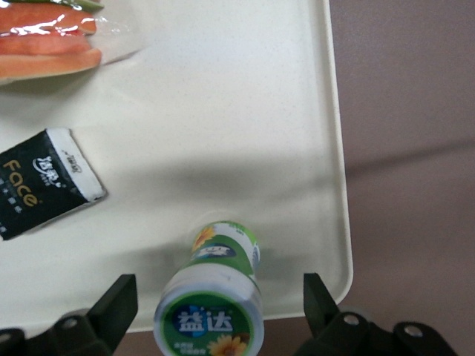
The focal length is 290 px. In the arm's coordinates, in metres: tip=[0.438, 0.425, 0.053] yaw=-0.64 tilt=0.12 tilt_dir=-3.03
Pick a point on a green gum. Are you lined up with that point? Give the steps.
Green gum: at (215, 297)
Going straight down, the gripper lands at: (222, 276)
Offset right in the picture ≈ 0.003 m
Offset up in the picture ≈ 0.008 m, after correcting for the viewing angle (in raw pixels, the point is below the landing spot)
Picture right, in the arm's axes = (cos(yaw), sin(yaw)) = (cos(-0.64), sin(-0.64)) = (0.802, -0.597)
Picture up, in the arm's axes = (-sin(yaw), cos(yaw)) = (0.597, 0.802)
Move = offset right * picture right + offset up * picture up = 0.003 * (0.802, -0.597) + 0.008 * (0.597, 0.802) = (0.007, 0.005) m
Goal = tip + move = (0.438, 0.425) + (0.007, 0.005) = (0.445, 0.430) m
Length of the move = sqrt(0.007^2 + 0.005^2) = 0.009 m
Lined up (within 0.02 m)? 0.009 < 0.02, so yes
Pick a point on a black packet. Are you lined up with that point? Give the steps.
Black packet: at (44, 182)
Going straight down, the gripper lands at: (222, 276)
Offset right in the picture ≈ -0.121 m
Offset up in the picture ≈ 0.046 m
Picture right, in the arm's axes = (cos(yaw), sin(yaw)) = (cos(-0.64), sin(-0.64)) = (0.802, -0.597)
Picture up, in the arm's axes = (-sin(yaw), cos(yaw)) = (0.597, 0.802)
Move = offset right * picture right + offset up * picture up = -0.121 * (0.802, -0.597) + 0.046 * (0.597, 0.802) = (-0.070, 0.109) m
Goal = tip + move = (0.438, 0.425) + (-0.070, 0.109) = (0.368, 0.534) m
Length of the move = sqrt((-0.070)^2 + 0.109^2) = 0.130 m
Lined up (within 0.02 m)? 0.130 >= 0.02, so no
